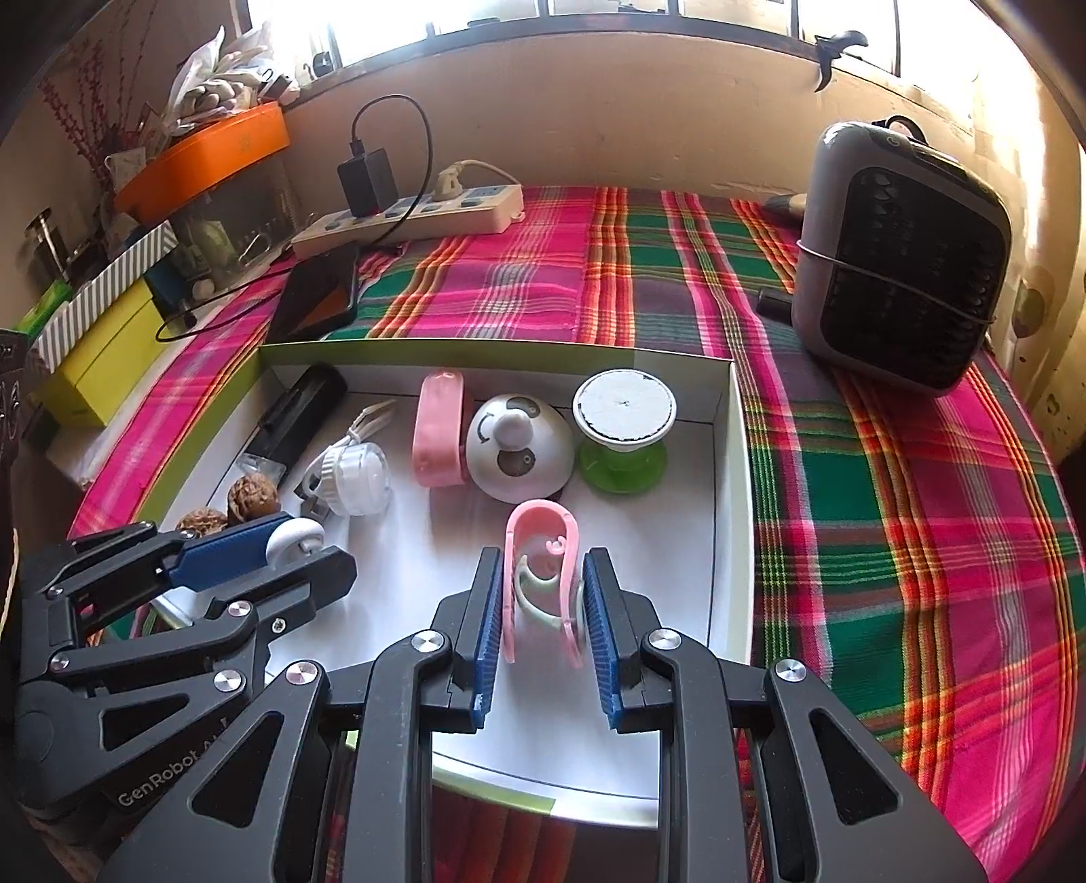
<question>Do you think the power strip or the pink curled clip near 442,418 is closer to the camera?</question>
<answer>the pink curled clip</answer>
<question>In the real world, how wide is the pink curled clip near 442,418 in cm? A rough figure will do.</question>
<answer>2 cm</answer>
